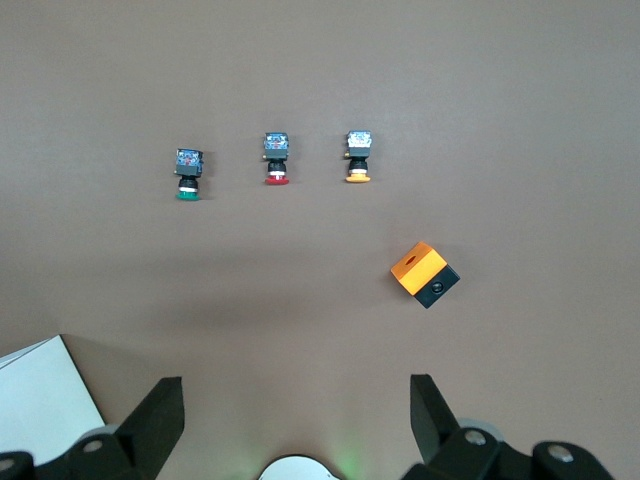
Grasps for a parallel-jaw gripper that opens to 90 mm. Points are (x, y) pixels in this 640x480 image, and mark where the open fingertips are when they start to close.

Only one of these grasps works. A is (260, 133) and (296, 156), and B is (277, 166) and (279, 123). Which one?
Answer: A

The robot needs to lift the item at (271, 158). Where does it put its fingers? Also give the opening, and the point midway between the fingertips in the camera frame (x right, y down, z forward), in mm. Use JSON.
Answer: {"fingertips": [[261, 158], [294, 158]], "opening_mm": 54, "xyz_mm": [-71, -133, 621]}

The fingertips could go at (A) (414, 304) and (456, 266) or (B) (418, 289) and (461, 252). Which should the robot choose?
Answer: A

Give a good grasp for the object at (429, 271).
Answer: [[404, 294], [445, 255]]

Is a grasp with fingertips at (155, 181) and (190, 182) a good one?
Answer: No

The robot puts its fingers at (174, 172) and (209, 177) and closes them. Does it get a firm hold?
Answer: Yes

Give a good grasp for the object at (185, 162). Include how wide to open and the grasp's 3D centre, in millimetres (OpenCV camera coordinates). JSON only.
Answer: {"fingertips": [[190, 147], [190, 201]], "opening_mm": 87, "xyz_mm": [-213, -108, 624]}

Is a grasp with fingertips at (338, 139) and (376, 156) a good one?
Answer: Yes

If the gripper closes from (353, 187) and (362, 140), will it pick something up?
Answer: No

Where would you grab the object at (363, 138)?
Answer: [[339, 156], [373, 157]]

